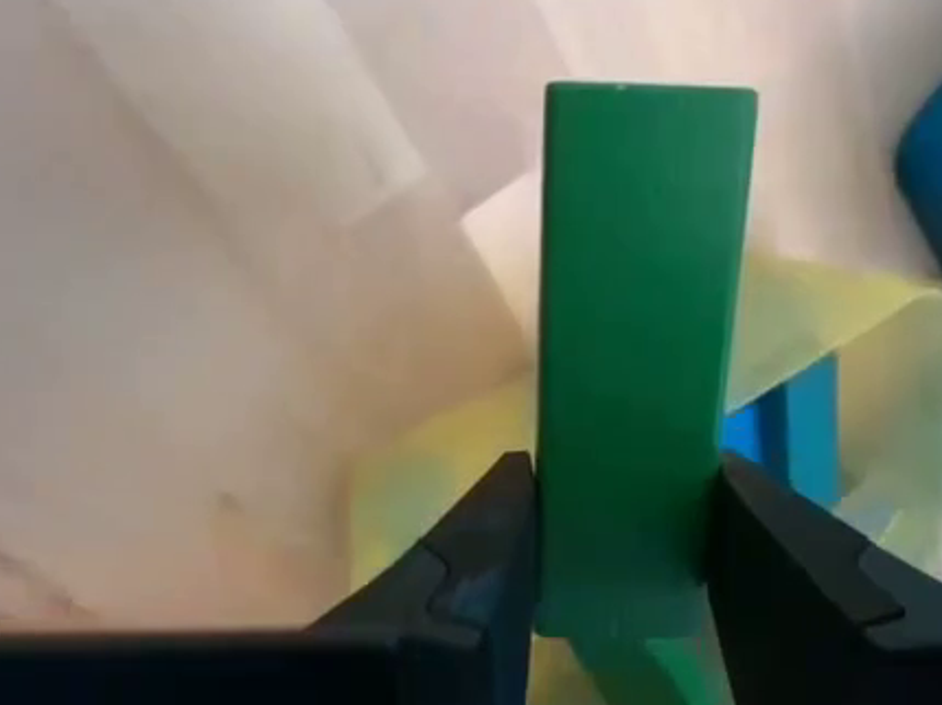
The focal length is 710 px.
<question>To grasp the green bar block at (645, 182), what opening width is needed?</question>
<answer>2.2 centimetres</answer>
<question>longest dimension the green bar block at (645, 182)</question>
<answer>6.9 centimetres</answer>
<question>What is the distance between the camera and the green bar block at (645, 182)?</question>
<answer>7.9 centimetres</answer>
